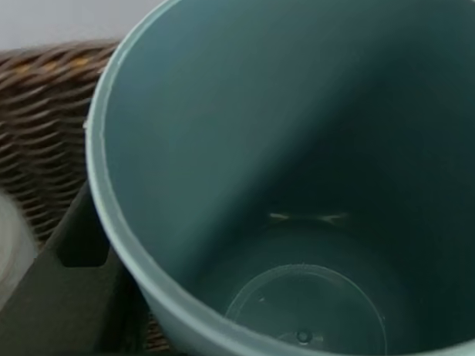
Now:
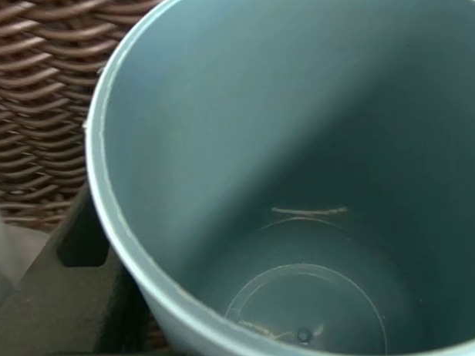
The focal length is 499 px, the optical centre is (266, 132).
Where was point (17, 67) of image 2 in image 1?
[38, 143]
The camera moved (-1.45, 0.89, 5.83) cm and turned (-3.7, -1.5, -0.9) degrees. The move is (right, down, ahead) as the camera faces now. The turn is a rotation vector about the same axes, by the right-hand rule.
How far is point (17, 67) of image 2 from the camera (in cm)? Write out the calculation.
Same point in image 1: (38, 143)
Lens distortion: small
With the camera's turn undone = (38, 143) rotated by (3.7, 1.5, 0.9) degrees = (54, 107)
Parallax in y = 107 - 67 = 40 px
Pixels from centre = 107 - 132 = -25 px
Depth = (focal length · move down - pixels from centre · move ahead) / parallax = (499 · 0.89 - (-25) · 5.83) / 40 = (444.11 - (-145.75)) / 40 = 589.86 / 40 = 14.7 cm
